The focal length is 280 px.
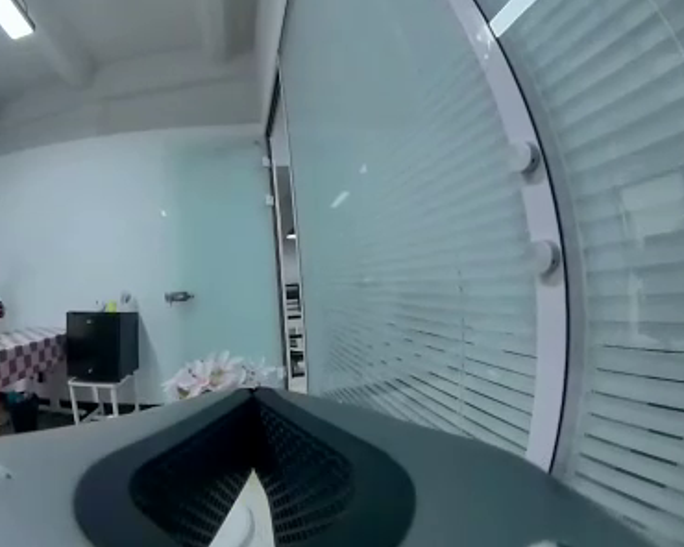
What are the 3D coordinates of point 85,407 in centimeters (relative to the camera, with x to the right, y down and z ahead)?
(-206.5, 123.2, 160.2)

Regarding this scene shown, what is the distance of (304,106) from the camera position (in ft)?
3.27

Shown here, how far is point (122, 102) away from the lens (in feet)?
6.04

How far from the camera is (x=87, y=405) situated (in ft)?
5.28

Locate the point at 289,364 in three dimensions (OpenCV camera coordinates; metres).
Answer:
(-0.399, 0.742, 2.169)

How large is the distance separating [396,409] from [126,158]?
2633 millimetres

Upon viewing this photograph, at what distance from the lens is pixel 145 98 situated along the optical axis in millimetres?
1925

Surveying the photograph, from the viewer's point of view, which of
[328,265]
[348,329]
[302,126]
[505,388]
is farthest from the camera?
[302,126]

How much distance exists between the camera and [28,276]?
4.686 ft

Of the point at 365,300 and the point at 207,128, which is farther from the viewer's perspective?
the point at 207,128

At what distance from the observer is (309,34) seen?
800 millimetres

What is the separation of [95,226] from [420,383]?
2.52m

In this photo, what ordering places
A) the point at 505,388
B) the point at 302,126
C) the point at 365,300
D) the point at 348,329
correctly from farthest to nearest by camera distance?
the point at 302,126
the point at 348,329
the point at 365,300
the point at 505,388

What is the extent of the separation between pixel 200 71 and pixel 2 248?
2.69 metres

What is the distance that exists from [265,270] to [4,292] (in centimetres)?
248.2

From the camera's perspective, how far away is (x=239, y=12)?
1.85 meters

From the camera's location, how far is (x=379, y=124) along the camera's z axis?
530mm

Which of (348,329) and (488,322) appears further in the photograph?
(348,329)

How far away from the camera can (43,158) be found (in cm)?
148.9

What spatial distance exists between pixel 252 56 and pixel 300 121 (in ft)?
7.20

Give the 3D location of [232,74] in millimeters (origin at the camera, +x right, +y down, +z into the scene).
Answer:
(-1013, -2034, 2254)

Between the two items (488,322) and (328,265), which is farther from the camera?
(328,265)

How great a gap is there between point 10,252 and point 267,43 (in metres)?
2.92
